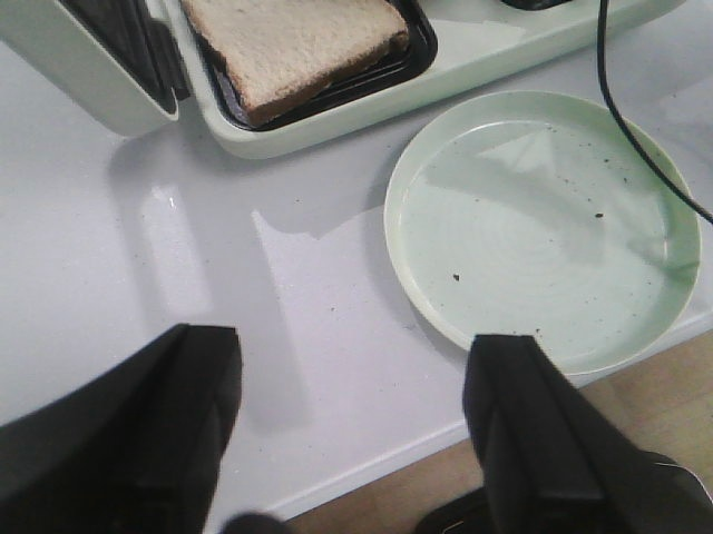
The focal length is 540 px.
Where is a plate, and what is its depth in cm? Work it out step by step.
Location: (530, 225)
Opposite edges: (436, 119), (634, 355)
Apparent size = sqrt((634 - 436)**2 + (355 - 119)**2) = 308 px
Real size ~ 18.3 cm
Depth = focal length * real size / apparent size = 540 * 18.3 / 308 = 32.1 cm
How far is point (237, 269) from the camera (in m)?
0.35
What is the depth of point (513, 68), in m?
0.35
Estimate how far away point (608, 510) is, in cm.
6.9
